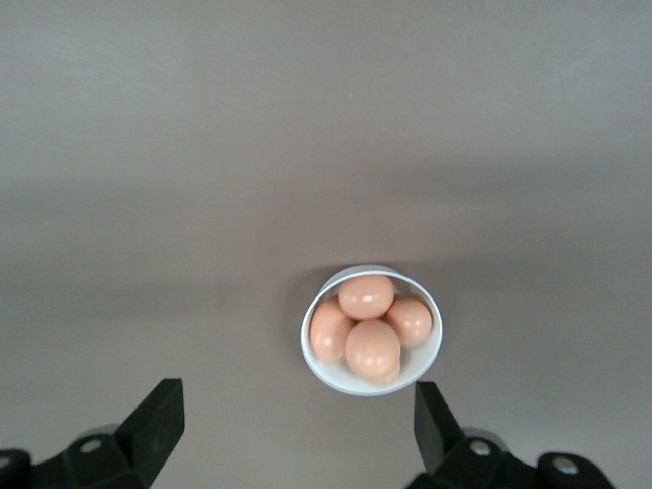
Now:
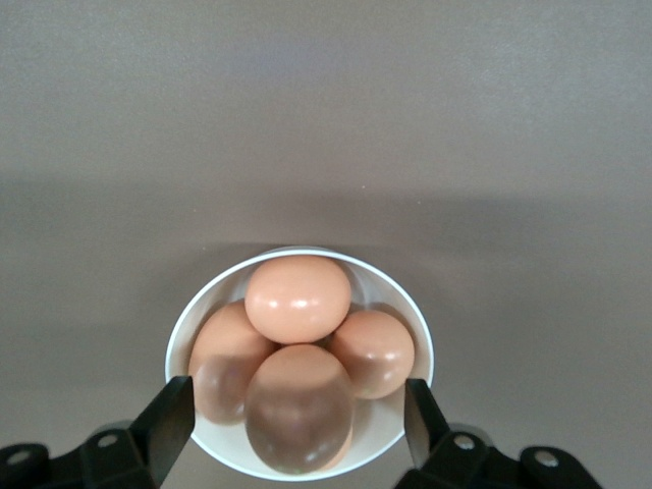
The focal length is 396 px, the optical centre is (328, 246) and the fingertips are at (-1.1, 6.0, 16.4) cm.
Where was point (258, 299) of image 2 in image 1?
[346, 298]
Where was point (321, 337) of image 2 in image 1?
[380, 315]
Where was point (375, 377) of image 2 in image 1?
[410, 334]
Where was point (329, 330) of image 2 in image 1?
[384, 311]
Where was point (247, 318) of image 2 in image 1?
[340, 307]
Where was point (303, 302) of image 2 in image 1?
[369, 298]
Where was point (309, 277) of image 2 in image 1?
[371, 285]
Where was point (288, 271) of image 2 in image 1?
[360, 283]
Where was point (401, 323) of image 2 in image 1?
[423, 304]
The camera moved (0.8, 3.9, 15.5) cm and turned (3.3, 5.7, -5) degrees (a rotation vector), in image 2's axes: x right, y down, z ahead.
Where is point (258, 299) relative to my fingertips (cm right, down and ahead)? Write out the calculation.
In image 1: (346, 298)
Lens distortion: small
Without the rotation = (346, 298) rotated by (-3.3, -5.7, 5) degrees = (301, 321)
Parallax in x = 301 − 258 = 43 px
Pixels from centre = 301 − 328 = -27 px
Depth = (focal length × move right − pixels from centre × move ahead) ÷ parallax = (396 × 0.8 − (-27) × 15.5) ÷ 43 = (316.8 − (-418.5)) ÷ 43 = 735.3 ÷ 43 = 17.1 cm
Right of the camera = (x − centre x) × depth ÷ focal length = (258 − 328) × 17.1 ÷ 396 = -3.0 cm
Down from the camera = (y − centre y) × depth ÷ focal length = (299 − 246) × 17.1 ÷ 396 = 2.3 cm
From the fingertips = (right, down, depth) − fingertips = (-3.0, 2.3, 17.1) − (-1.1, 6.0, 16.4) = (-1.9, -3.7, 0.7) cm
Between the fingers? no
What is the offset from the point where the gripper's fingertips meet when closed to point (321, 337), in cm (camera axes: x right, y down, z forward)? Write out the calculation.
In image 1: (380, 315)
Lens distortion: small
Without the rotation = (380, 315) rotated by (-3.3, -5.7, 5) degrees = (334, 341)
Parallax in x = 334 − 321 = 13 px
Pixels from centre = 334 − 328 = 6 px
Depth = (focal length × move right − pixels from centre × move ahead) ÷ parallax = (396 × 0.8 − 6 × 15.5) ÷ 13 = (316.8 − 93) ÷ 13 = 223.8 ÷ 13 = 17.2 cm
Right of the camera = (x − centre x) × depth ÷ focal length = (321 − 328) × 17.2 ÷ 396 = -0.3 cm
Down from the camera = (y − centre y) × depth ÷ focal length = (337 − 246) × 17.2 ÷ 396 = 4.0 cm
From the fingertips = (right, down, depth) − fingertips = (-0.3, 4.0, 17.2) − (-1.1, 6.0, 16.4) = (0.8, -2.0, 0.8) cm
Between the fingers? no
